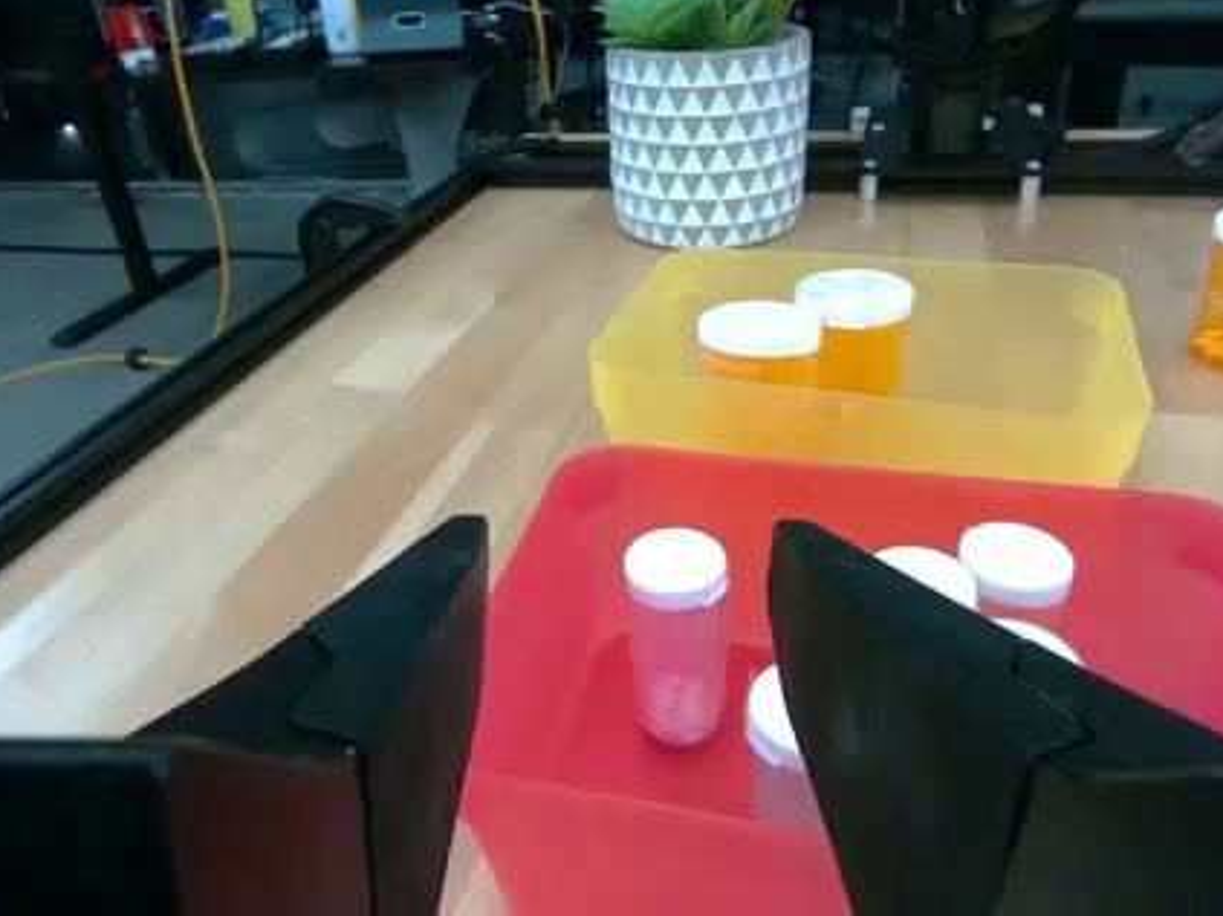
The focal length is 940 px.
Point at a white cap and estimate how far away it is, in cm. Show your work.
Location: (672, 556)
Edge pixels: (625, 570), (727, 570)
Size in pixels = 727 - 625 = 102 px
Real size ≈ 2.6 cm
Distance = focal length * real size / size in pixels = 940 * 2.6 / 102 = 24.0 cm
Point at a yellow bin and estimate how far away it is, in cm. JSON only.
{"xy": [1045, 362], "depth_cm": 38.9}
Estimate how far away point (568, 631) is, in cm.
28.4
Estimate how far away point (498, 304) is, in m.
0.57
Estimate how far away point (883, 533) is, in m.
0.27
